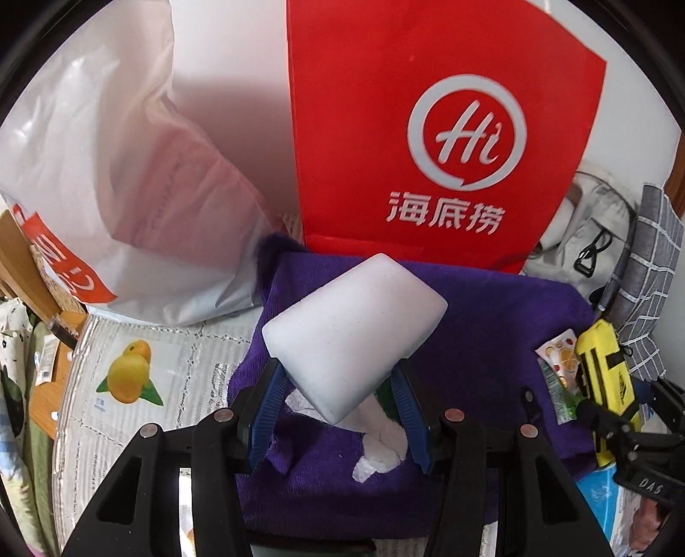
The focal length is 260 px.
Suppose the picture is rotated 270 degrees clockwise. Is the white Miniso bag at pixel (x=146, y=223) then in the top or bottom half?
bottom
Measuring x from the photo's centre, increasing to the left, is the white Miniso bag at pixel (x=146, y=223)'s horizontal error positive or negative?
positive
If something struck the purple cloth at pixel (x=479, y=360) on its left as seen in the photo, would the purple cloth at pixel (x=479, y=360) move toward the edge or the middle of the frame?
the edge
